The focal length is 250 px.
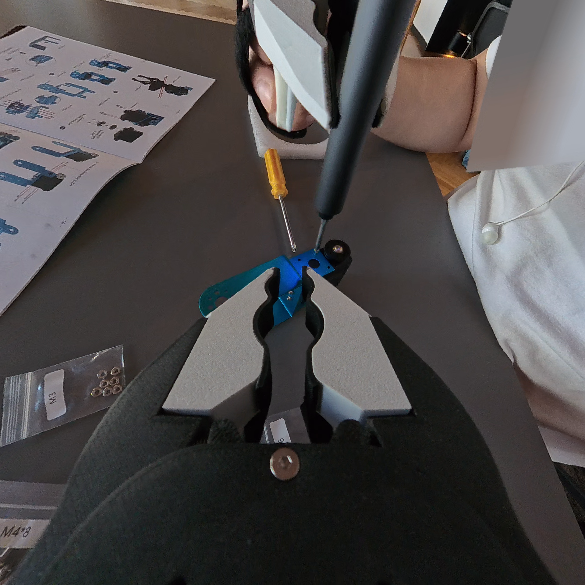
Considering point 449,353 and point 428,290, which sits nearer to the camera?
point 449,353

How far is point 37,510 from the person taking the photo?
129mm

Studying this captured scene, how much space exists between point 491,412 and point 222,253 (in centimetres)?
25.5

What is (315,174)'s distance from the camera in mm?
295

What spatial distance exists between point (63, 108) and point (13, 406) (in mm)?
328

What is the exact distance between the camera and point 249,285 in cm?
11.5

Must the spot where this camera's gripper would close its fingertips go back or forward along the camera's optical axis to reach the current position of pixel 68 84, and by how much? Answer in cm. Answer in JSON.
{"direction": "forward", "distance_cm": 15.7}

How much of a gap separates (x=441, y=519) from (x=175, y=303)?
0.197m

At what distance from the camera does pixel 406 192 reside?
30.3cm

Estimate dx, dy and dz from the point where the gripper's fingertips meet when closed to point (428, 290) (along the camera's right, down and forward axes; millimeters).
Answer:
(132, 13, 84)

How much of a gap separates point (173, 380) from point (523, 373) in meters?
0.277

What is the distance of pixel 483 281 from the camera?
228mm

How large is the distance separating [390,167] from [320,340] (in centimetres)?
32.2

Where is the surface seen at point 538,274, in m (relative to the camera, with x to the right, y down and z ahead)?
(0.200, -0.015, 0.200)

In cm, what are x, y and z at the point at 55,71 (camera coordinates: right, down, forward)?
(-30.9, -28.8, 32.0)

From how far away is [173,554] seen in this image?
0.130 ft

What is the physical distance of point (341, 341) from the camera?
0.084 m

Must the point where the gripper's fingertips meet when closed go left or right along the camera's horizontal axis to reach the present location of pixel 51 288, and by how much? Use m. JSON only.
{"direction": "left", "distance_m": 0.184}

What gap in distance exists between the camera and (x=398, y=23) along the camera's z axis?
0.241ft

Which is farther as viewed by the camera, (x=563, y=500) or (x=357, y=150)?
(x=563, y=500)

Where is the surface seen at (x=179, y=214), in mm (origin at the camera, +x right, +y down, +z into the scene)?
(-110, -76, 239)

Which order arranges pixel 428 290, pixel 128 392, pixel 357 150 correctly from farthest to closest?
pixel 428 290 > pixel 357 150 > pixel 128 392

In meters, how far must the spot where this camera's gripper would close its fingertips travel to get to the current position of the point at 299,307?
0.042

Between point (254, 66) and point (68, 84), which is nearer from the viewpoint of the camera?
point (254, 66)

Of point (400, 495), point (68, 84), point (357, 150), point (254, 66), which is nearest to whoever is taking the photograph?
point (400, 495)

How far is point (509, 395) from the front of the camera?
7.76 inches

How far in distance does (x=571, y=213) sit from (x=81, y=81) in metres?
0.545
